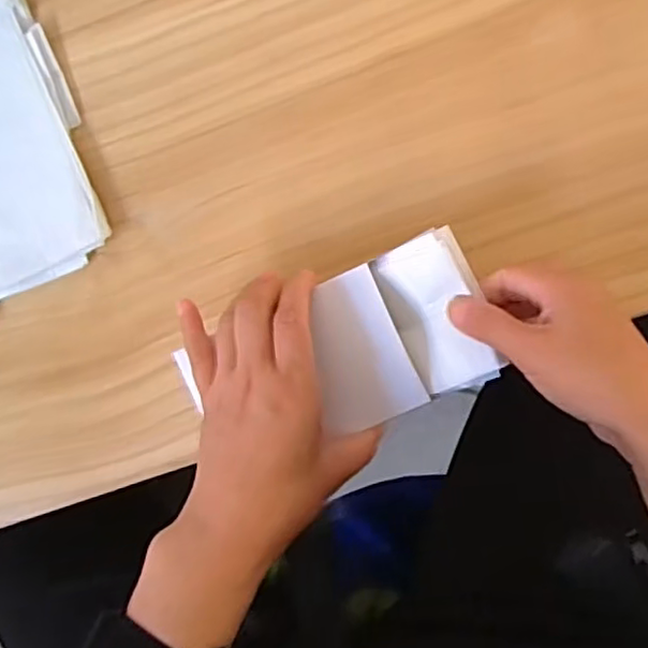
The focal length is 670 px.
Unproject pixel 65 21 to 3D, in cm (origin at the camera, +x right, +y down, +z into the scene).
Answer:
(-18.0, -21.1, 45.1)

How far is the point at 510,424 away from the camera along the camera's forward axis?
1.499 feet

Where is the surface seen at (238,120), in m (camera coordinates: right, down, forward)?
(-0.058, -0.139, 0.444)

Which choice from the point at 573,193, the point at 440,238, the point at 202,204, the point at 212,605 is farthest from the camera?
the point at 202,204

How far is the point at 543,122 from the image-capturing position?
40.8cm

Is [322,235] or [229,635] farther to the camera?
[322,235]

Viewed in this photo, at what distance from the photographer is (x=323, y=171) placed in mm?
436

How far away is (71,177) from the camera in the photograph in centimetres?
43.9

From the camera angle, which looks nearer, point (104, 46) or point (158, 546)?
point (158, 546)

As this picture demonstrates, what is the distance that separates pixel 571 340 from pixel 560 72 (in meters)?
0.19

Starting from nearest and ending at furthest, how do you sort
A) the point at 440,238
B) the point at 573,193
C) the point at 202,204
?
the point at 440,238
the point at 573,193
the point at 202,204

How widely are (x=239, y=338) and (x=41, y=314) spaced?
0.17m

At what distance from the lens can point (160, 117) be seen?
17.65 inches

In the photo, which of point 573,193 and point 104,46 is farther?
point 104,46

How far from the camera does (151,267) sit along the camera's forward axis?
1.459 ft

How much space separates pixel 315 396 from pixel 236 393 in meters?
0.04

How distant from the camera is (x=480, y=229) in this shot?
413mm

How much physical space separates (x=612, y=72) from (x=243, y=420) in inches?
11.85

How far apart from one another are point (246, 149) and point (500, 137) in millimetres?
167

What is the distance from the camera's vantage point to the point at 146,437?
452 millimetres

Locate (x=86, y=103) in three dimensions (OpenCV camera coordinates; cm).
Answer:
(-16.3, -15.2, 45.0)

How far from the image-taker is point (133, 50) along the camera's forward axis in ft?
1.48

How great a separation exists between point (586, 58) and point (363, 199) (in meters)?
0.16
